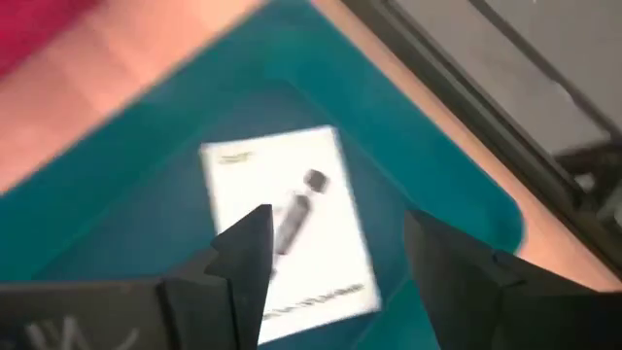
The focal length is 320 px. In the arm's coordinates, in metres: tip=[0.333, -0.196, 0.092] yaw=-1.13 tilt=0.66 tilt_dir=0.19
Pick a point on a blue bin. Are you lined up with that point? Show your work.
Blue bin: at (104, 219)
Where the gripper would land if it went straight down: (302, 242)
Gap right in the image ≈ -0.116 m
Gap up in the image ≈ 0.013 m
Image right, in the arm's axes = (cos(yaw), sin(yaw)) = (cos(-1.13), sin(-1.13)) = (0.427, -0.904)
Image up, in the arm's axes = (-sin(yaw), cos(yaw)) = (0.904, 0.427)
Move = gap right × image right + gap up × image up = -0.116 × (0.427, -0.904) + 0.013 × (0.904, 0.427) = (-0.038, 0.110) m
Goal = tip + move = (0.333, -0.196) + (-0.038, 0.110) = (0.295, -0.086) m
Distance to move = √((-0.038)² + 0.110²) = 0.116 m
Lined up (within 0.02 m)? 0.116 ≥ 0.02, so no
